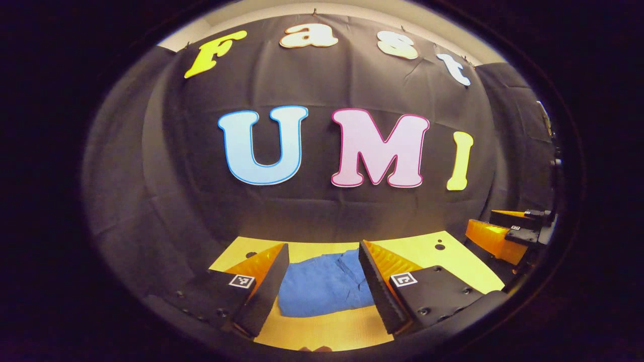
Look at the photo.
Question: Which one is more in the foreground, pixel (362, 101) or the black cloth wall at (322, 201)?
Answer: Pixel (362, 101).

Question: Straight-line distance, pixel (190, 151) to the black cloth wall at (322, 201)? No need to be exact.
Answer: Roughly 0.57m.

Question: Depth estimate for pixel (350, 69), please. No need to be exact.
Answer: Roughly 0.40m.

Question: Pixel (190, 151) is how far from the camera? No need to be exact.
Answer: Roughly 0.46m.

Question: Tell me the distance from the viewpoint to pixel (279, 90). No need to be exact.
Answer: Roughly 0.44m.

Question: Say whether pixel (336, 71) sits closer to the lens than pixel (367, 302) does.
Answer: No.

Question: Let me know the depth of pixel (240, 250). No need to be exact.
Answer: Roughly 0.58m.

